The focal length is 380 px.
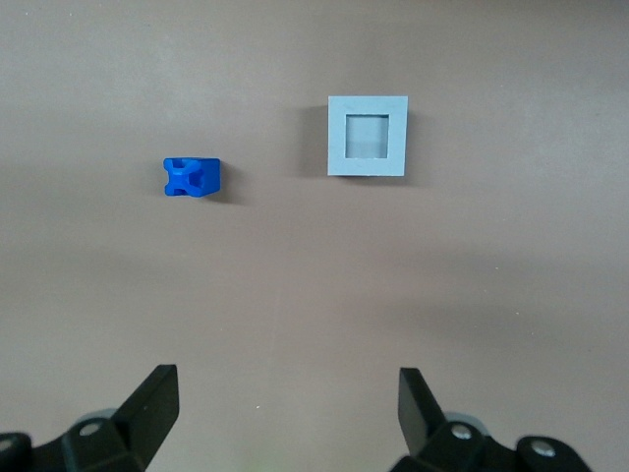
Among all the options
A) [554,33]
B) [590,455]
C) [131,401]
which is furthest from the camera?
[590,455]

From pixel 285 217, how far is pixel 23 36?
1.388 feet

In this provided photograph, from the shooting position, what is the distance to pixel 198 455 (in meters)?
0.630

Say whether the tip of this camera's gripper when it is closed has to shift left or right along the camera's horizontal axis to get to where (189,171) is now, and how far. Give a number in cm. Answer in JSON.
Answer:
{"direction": "left", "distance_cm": 14.3}

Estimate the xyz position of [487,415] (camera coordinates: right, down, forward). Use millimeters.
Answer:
(268, 284, 595)

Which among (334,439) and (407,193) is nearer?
(407,193)

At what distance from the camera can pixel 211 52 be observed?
49.8 centimetres

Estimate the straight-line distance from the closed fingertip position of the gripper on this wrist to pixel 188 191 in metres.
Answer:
0.350

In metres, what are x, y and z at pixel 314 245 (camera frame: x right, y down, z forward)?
(-0.006, 0.013, 0.549)

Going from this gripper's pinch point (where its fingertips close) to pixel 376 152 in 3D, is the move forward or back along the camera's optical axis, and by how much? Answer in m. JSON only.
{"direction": "forward", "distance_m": 0.301}

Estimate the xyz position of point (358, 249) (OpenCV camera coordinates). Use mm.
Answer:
(57, 18, 548)

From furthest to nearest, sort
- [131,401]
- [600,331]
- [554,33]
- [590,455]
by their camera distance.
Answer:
[590,455] > [600,331] > [554,33] > [131,401]

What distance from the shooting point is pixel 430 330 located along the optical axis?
0.570 meters

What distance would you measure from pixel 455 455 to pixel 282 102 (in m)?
0.487

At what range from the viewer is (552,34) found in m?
0.481

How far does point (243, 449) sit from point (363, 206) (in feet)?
1.472

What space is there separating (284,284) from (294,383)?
0.542 feet

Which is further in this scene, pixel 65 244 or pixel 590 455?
pixel 590 455

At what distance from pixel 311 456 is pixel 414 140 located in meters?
0.527

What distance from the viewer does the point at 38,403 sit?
2.028ft

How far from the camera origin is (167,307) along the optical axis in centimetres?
57.6

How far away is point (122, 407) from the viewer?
10.5 centimetres

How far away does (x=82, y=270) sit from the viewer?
568 mm

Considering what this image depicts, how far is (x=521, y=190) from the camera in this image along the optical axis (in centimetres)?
52.3

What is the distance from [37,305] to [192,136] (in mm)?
364

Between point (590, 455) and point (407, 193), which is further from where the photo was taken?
point (590, 455)

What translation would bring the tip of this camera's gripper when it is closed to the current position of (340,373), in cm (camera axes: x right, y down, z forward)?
(4.3, 16.0, 43.5)
